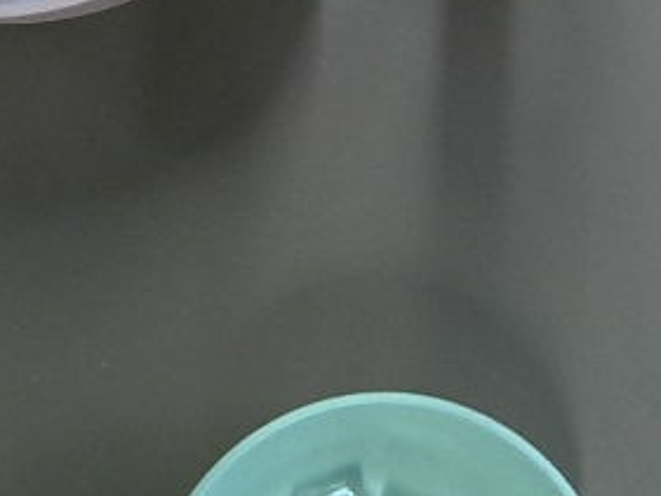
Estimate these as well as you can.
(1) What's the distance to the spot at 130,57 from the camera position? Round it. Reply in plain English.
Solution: 38cm, roughly.
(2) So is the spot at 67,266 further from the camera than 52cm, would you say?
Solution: no
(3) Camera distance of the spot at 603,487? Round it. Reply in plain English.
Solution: 38cm, roughly.
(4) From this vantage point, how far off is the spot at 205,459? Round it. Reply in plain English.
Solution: The depth is 38cm.
